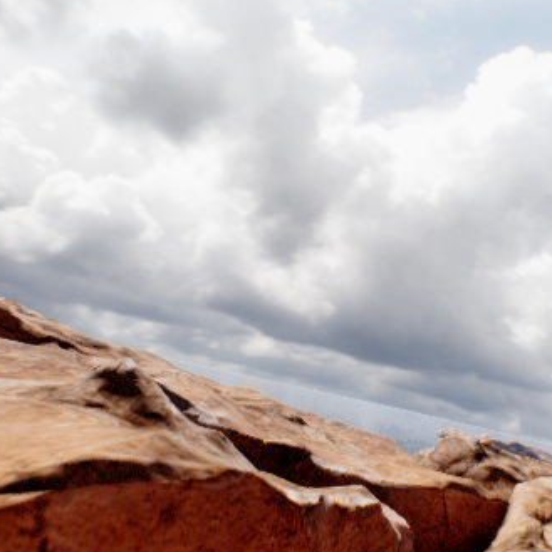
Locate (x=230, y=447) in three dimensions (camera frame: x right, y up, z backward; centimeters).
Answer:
(-220, -925, -2894)

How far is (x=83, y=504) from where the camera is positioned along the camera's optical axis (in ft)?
29.9

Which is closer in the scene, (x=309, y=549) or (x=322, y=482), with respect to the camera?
(x=309, y=549)

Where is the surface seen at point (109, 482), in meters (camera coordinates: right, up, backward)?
(-2.80, -3.62, -9.62)

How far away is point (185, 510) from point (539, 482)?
36359 millimetres

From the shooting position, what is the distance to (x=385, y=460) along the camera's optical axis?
40366 mm

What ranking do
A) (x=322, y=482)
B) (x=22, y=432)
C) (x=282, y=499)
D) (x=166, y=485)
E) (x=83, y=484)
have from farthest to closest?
(x=322, y=482) → (x=282, y=499) → (x=22, y=432) → (x=166, y=485) → (x=83, y=484)

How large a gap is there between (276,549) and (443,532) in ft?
84.2

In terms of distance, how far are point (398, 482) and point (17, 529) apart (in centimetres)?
2950

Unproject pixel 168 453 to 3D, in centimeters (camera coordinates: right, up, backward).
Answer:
(-213, -373, -1136)

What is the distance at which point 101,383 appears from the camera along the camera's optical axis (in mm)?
27322

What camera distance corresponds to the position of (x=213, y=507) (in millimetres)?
11312

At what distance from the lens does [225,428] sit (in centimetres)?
3436

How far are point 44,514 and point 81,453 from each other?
4.30 ft

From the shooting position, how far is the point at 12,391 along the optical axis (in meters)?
26.9

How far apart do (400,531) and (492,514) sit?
17.1m

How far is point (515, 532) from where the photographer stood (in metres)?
31.3

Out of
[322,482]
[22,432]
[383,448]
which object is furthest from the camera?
[383,448]

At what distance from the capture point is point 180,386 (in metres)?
38.3

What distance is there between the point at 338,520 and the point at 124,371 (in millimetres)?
15374

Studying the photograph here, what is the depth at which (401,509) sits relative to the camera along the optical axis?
3282cm

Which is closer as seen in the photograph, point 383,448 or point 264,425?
point 264,425

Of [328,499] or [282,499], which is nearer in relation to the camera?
[282,499]
